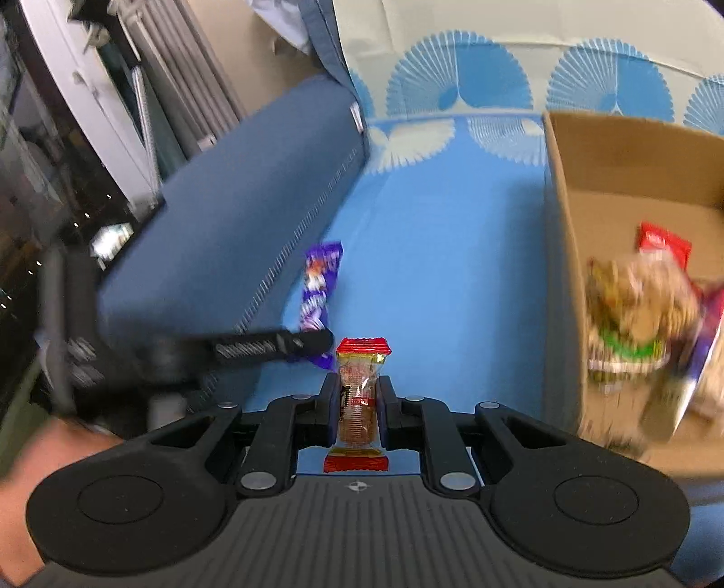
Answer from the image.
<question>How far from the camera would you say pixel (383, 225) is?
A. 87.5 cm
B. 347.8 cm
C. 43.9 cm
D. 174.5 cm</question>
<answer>C.</answer>
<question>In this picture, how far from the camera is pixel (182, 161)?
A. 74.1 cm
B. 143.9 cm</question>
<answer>A.</answer>
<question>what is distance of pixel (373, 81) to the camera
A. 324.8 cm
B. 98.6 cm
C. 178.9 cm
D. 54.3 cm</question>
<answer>D.</answer>
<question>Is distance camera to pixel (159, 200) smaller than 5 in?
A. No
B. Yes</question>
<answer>A.</answer>
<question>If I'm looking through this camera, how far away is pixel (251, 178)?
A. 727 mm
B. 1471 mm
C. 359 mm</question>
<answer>C.</answer>
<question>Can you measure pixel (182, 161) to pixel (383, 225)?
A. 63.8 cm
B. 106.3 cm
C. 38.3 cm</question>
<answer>A.</answer>
